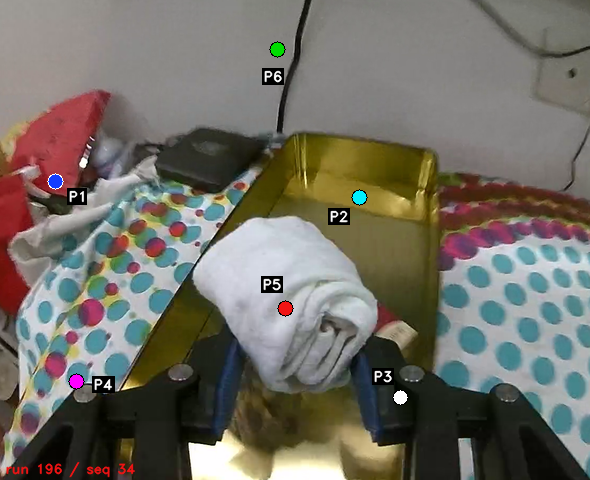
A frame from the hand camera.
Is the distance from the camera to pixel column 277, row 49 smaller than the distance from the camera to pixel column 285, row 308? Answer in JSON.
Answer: {"estimate": false}
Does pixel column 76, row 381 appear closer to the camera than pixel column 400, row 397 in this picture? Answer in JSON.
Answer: {"estimate": false}
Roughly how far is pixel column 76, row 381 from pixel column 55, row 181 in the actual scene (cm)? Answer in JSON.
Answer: {"estimate_cm": 30.5}
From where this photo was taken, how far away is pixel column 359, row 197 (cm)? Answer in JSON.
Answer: {"estimate_cm": 33.3}
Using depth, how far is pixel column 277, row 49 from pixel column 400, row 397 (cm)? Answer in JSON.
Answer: {"estimate_cm": 36.8}
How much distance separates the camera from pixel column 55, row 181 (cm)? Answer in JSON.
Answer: {"estimate_cm": 36.4}
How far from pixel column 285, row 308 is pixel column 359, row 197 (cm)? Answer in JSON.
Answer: {"estimate_cm": 26.0}
